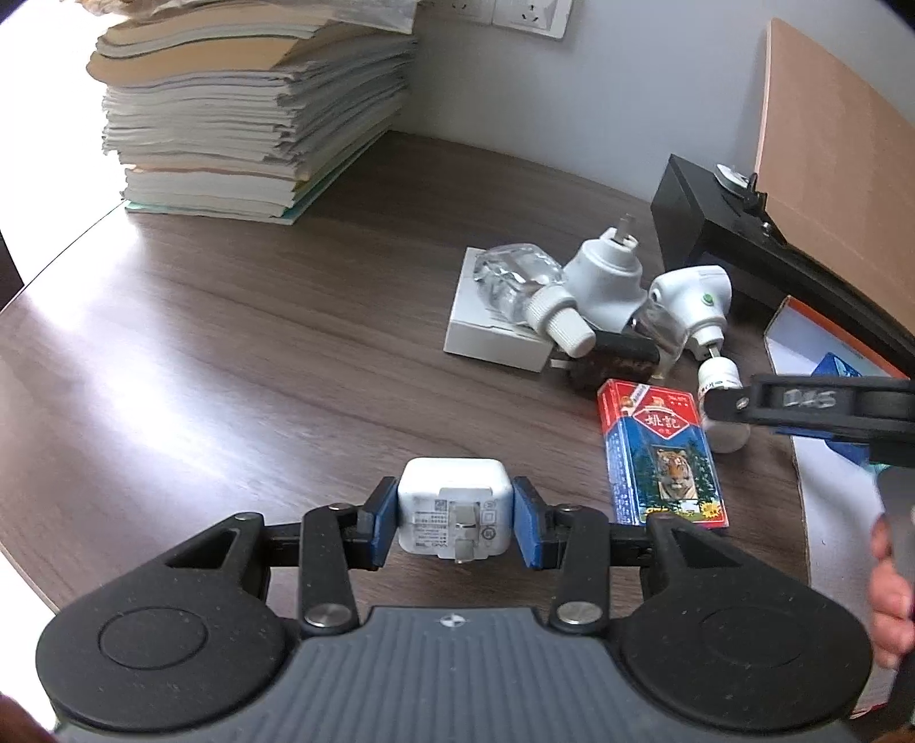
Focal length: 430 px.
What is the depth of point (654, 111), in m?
0.382
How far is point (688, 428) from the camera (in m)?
0.212
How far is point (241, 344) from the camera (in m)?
0.226
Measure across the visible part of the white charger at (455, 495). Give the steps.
Real size ≈ 3.5 cm
Opposite edges: (453, 561), (457, 458)
Size in pixels = √((457 − 453)² + (561 − 458)²) = 103 px
